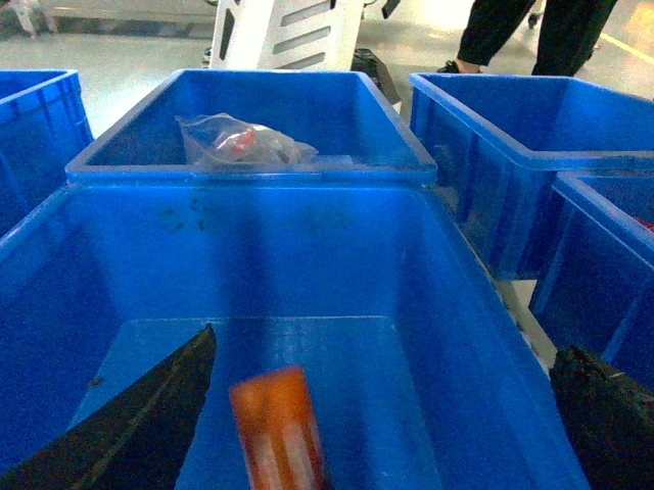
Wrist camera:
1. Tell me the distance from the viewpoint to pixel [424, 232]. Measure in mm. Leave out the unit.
355
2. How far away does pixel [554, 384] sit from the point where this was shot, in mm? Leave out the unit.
99
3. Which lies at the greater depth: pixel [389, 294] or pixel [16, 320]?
pixel [389, 294]
